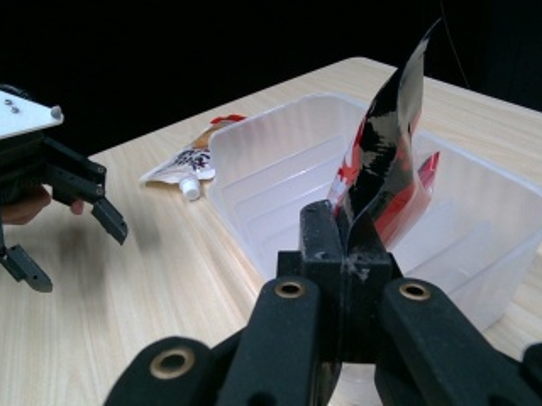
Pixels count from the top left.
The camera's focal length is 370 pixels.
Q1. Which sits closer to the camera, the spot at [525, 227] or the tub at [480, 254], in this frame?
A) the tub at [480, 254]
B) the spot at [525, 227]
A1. B)

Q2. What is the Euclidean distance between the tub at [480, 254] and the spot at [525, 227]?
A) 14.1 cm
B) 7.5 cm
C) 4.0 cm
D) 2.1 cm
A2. C)

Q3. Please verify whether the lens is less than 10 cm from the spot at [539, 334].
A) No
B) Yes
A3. A)

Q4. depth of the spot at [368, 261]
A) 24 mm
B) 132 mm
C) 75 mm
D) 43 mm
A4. C)

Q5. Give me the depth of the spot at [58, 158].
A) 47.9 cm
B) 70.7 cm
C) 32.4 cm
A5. C)

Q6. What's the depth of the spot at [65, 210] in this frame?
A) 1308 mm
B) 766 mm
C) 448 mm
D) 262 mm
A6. C)

